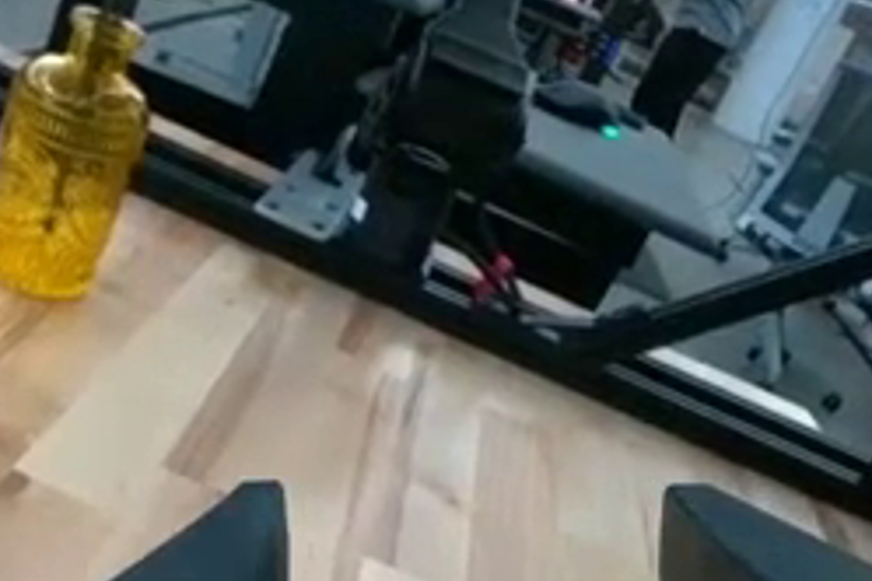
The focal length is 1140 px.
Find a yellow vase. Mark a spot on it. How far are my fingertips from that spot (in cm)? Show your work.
Where the fingertips would meet: pixel (483, 531), depth: about 11.0 cm
Yellow vase: pixel (75, 113), depth: about 50.1 cm
Forward = object depth - fingertip depth = 50.1 - 11.0 = 39.1 cm
Right of the fingertips: about -14.4 cm
Down from the fingertips: about -11.6 cm
Distance = sqrt(forward^2 + right^2 + down^2) = sqrt(39.1^2 + (-14.4)^2 + (-11.6)^2) = 43.3 cm
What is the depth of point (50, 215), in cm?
51.1
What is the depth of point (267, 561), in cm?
9.1
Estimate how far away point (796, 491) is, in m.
0.710
